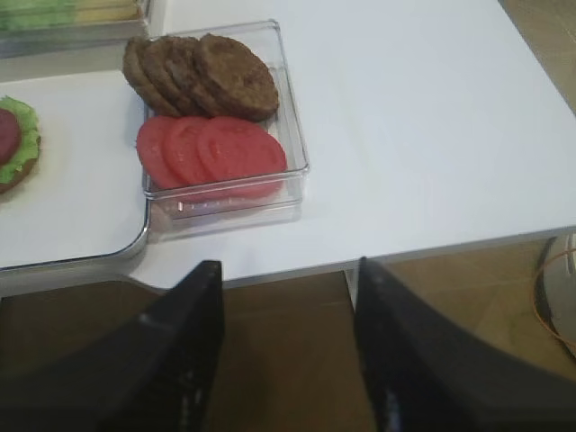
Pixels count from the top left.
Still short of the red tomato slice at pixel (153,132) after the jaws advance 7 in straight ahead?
Yes.
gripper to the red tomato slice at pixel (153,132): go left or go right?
Left.
